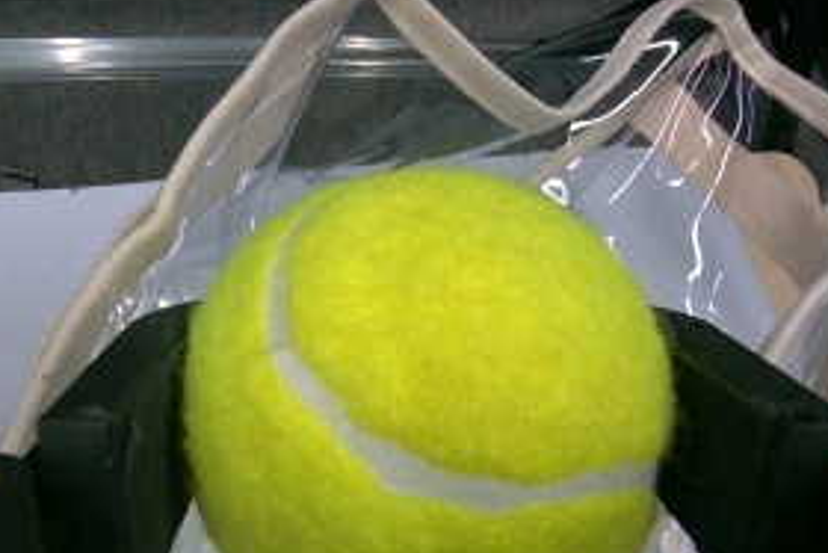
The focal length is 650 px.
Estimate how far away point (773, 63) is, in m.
0.273
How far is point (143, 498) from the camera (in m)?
0.072
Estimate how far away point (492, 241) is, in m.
0.078
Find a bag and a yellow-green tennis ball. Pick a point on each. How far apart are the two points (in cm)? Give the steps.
Bag: pixel (731, 178), depth ~ 28.5 cm
Yellow-green tennis ball: pixel (427, 412), depth ~ 6.6 cm
Gap across the image ~ 17.3 cm
Depth gap = 28.5 - 6.6 = 21.9 cm
Straight-line distance = sqrt(gap across the image**2 + depth gap**2) = sqrt(17.3**2 + 21.9**2) = 27.9 cm
